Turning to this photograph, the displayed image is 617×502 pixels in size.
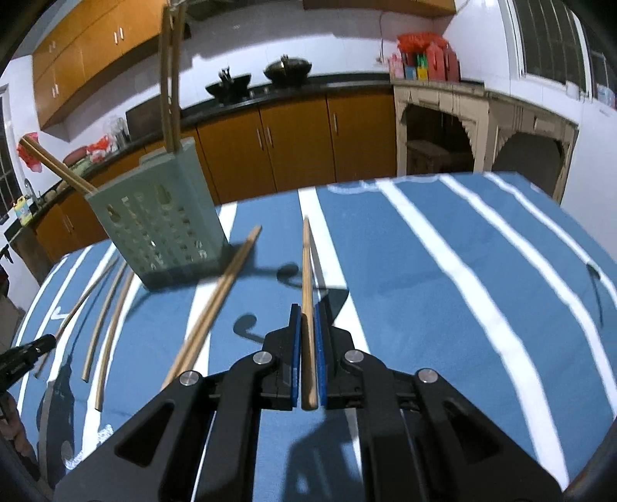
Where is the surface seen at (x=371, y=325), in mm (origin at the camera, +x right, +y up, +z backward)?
(53, -62, -187)

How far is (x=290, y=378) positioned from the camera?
0.235 ft

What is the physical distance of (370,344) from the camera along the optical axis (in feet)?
0.570

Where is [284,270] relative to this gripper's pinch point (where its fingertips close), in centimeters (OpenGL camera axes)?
(-2.7, 1.5, -12.5)

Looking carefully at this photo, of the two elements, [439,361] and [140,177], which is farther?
[140,177]

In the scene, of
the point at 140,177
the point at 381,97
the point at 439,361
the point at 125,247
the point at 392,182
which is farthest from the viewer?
the point at 381,97

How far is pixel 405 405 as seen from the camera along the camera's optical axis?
0.206 ft

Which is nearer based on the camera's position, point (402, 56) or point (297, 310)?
point (297, 310)

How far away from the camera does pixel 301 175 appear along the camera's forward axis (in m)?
1.433

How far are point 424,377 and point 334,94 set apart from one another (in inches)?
55.59

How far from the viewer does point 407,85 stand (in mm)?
917

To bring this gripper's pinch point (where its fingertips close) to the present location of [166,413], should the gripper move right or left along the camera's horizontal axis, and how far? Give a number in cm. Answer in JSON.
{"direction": "left", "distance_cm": 4.5}

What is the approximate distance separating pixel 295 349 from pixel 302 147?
139.0cm

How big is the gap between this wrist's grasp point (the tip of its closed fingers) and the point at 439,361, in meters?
0.112

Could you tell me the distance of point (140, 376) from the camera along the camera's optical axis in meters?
0.162

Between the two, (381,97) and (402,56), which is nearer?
(381,97)

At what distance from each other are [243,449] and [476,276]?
252 millimetres

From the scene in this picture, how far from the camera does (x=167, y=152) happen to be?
0.166 m

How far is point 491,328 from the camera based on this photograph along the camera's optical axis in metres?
0.156

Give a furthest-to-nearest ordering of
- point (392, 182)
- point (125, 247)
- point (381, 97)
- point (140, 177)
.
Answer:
point (381, 97) > point (392, 182) > point (125, 247) > point (140, 177)

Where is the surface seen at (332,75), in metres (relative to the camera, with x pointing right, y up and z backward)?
(0.187, 1.356, -1.473)

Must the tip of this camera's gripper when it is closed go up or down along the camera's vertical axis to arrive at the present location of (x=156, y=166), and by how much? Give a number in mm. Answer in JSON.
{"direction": "up", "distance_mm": 110}

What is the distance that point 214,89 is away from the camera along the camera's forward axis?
46.47 inches

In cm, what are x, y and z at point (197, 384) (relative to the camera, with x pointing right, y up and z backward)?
(-3.6, -4.3, -6.2)

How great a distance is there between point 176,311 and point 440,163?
3.899 ft

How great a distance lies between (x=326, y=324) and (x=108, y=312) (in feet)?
1.026

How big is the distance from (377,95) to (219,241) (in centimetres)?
135.0
